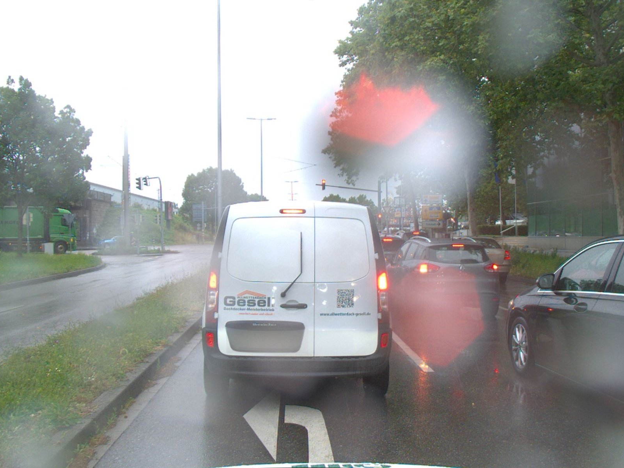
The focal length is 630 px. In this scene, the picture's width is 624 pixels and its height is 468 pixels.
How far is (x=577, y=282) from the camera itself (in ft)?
19.7

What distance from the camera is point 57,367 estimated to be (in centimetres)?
599

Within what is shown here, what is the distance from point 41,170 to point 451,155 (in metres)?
22.5

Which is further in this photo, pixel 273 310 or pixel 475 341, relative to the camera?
pixel 475 341

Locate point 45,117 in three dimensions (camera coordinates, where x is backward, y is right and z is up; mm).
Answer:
(-31502, -13379, 5576)

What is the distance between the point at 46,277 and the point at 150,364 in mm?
20002

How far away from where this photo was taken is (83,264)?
3136 centimetres

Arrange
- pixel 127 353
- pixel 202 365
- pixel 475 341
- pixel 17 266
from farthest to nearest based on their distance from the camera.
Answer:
pixel 17 266, pixel 475 341, pixel 127 353, pixel 202 365

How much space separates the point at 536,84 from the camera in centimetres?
2039

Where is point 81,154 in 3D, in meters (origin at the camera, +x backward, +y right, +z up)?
(-33.31, -12.21, 4.01)

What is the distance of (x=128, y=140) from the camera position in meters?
52.2

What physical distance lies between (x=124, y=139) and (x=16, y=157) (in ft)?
66.8

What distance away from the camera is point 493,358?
36.9 feet

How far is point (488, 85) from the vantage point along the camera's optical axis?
17.7 metres

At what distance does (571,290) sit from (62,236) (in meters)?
52.1

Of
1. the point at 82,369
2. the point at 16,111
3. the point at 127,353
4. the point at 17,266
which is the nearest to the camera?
the point at 82,369

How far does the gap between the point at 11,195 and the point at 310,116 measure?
92.9 ft

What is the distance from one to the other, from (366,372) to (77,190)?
28419mm

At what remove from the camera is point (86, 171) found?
32.9 metres

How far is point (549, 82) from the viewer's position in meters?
17.8

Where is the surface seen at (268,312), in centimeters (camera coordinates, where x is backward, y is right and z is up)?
(-543, -37, -65)

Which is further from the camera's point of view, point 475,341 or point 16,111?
point 16,111
